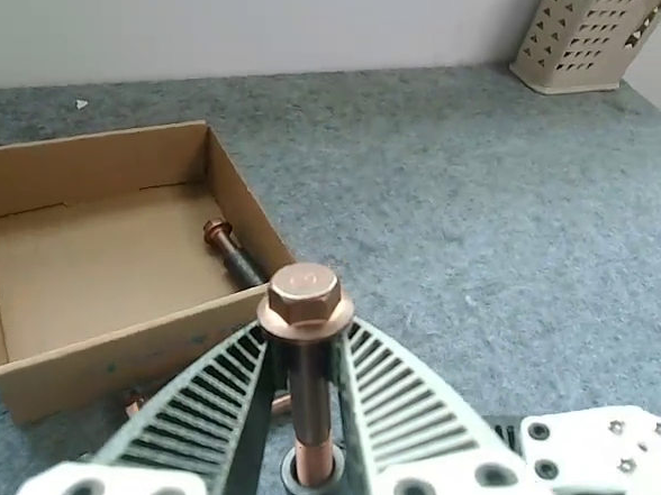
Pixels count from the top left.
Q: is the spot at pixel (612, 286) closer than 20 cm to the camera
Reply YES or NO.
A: NO
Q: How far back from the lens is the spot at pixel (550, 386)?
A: 0.327 m
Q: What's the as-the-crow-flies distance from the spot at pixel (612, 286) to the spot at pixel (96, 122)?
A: 0.431 m
